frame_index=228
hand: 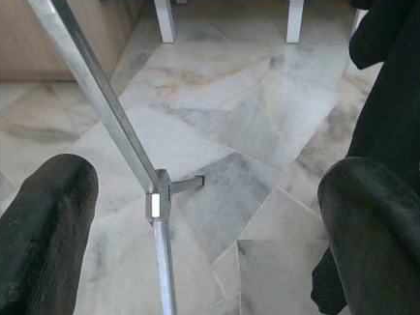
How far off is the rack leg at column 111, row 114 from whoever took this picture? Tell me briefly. 35.3 cm from the camera.
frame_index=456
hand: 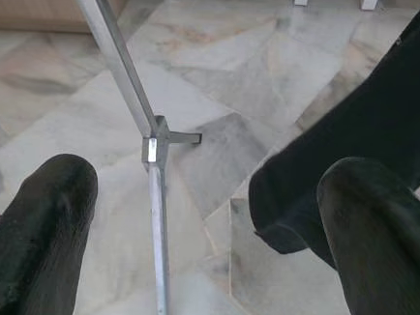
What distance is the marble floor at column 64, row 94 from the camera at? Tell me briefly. Approximately 100.9 cm.
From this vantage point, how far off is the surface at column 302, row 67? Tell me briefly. 102.4 cm or so.
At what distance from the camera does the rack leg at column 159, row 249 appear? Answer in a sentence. The camera is 59.0 cm from the rack leg at column 159, row 249.
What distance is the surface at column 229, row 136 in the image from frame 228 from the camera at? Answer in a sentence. The surface at column 229, row 136 in the image from frame 228 sits about 101.0 cm away.
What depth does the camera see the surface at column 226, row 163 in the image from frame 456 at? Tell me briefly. Estimated at 88.0 cm.
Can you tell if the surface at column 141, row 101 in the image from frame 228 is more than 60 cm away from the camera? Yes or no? Yes.
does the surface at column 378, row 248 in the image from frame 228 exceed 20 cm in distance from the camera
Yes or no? No.
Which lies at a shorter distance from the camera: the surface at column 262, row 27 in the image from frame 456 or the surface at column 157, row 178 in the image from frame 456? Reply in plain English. the surface at column 157, row 178 in the image from frame 456
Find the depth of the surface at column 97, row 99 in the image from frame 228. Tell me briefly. Around 33.1 cm.
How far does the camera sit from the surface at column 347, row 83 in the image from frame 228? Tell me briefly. Close to 107.9 cm.
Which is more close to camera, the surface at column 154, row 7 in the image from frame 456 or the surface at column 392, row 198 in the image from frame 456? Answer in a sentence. I'd say the surface at column 392, row 198 in the image from frame 456.
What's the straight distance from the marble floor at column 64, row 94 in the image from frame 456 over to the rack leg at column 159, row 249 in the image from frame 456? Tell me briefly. 60.8 cm
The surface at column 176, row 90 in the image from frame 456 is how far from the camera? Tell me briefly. Close to 100.7 cm.
